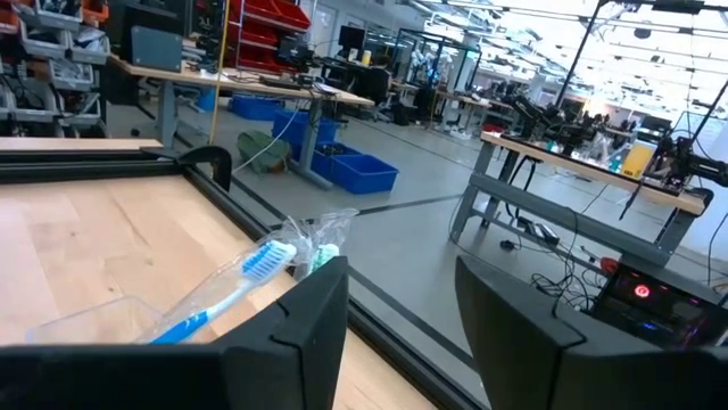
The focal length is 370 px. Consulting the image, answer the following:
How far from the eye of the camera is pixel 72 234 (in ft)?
1.310

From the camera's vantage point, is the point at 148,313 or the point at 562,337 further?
the point at 148,313

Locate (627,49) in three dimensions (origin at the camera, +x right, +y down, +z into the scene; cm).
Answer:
(293.4, -175.9, 409.0)

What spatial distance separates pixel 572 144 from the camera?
7.684ft

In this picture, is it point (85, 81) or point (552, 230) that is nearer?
point (85, 81)

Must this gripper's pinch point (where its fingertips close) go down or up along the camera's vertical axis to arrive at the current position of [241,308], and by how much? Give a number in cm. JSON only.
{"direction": "down", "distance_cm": 8.2}

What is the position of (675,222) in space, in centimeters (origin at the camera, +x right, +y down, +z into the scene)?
(164.9, 8.6, 194.4)

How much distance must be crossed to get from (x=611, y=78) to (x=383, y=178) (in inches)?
124.56

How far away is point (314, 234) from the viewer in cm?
19.1

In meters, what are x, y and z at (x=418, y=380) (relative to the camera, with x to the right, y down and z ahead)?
(0.045, 0.152, 0.319)

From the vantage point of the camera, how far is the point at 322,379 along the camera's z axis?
7.3cm

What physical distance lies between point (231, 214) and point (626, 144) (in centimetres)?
242.3

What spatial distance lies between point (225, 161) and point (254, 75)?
2136mm

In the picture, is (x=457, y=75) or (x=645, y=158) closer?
(x=645, y=158)

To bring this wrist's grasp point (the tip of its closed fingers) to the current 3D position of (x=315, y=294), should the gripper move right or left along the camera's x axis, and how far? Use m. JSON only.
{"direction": "left", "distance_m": 0.021}

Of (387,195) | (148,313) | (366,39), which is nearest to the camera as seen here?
(148,313)

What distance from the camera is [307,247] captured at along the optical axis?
191mm

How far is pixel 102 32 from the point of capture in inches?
67.15

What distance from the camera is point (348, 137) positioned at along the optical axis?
15.458 feet

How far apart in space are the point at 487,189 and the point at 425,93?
10.943 feet

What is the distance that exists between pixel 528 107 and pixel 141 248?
105.78 inches

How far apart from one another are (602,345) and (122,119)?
375.8 cm

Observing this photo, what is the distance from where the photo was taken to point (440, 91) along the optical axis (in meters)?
5.452

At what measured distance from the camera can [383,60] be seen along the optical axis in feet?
17.077

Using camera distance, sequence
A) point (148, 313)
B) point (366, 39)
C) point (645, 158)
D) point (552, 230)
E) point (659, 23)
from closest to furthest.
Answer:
point (148, 313)
point (645, 158)
point (552, 230)
point (659, 23)
point (366, 39)

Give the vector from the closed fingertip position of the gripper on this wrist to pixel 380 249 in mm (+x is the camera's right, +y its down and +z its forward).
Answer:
(82, 255, 2211)

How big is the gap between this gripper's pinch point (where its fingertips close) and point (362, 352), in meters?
0.266
